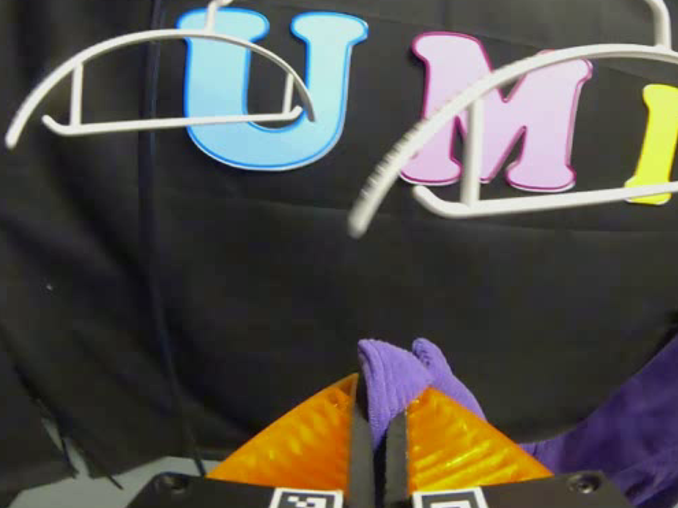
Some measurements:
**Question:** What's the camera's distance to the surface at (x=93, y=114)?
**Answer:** About 67.4 centimeters from the camera.

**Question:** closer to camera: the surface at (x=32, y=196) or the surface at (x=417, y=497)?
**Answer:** Should be the surface at (x=417, y=497).

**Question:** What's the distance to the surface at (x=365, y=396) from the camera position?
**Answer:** Somewhere near 13.1 centimeters.

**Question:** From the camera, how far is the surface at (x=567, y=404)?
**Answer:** Looks like 100.3 centimeters.

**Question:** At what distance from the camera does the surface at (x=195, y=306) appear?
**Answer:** 82.3 centimeters from the camera.

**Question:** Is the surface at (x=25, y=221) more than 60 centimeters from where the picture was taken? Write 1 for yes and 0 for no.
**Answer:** 1

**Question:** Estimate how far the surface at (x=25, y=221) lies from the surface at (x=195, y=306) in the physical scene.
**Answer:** About 42.3 centimeters, straight-line.

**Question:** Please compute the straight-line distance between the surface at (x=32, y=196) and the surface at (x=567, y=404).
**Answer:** I'd say 138.1 centimeters.

